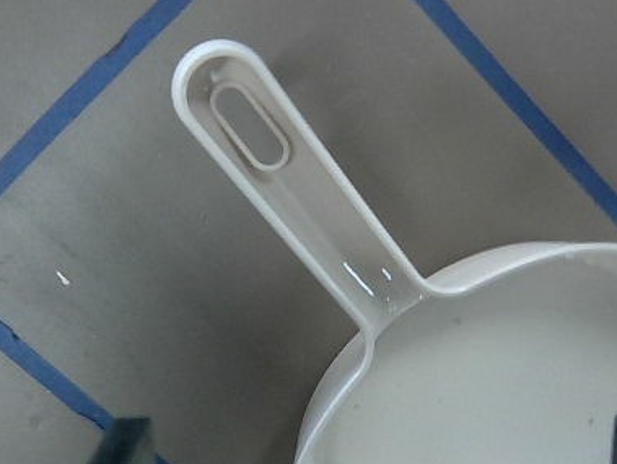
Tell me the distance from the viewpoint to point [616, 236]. 14 inches
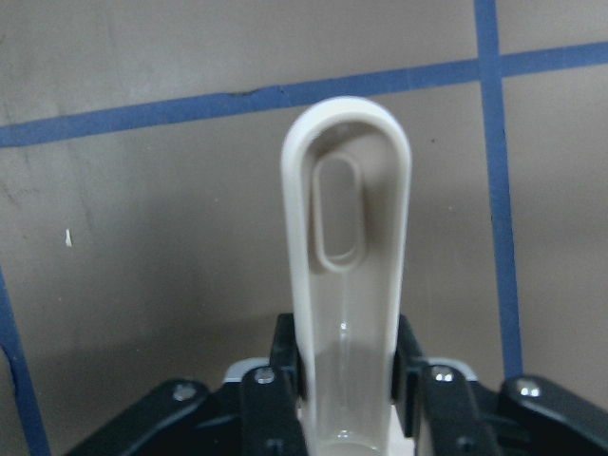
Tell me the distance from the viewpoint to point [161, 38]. 7 inches
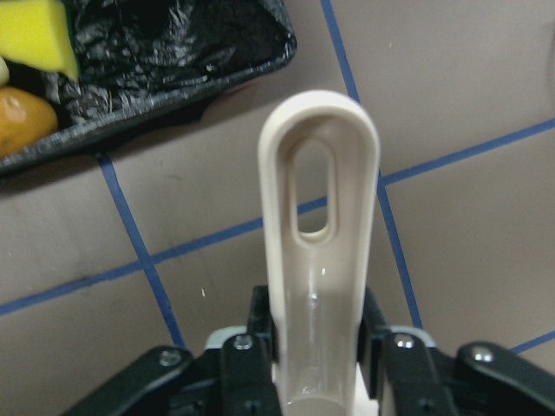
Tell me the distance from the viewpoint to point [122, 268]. 15 inches
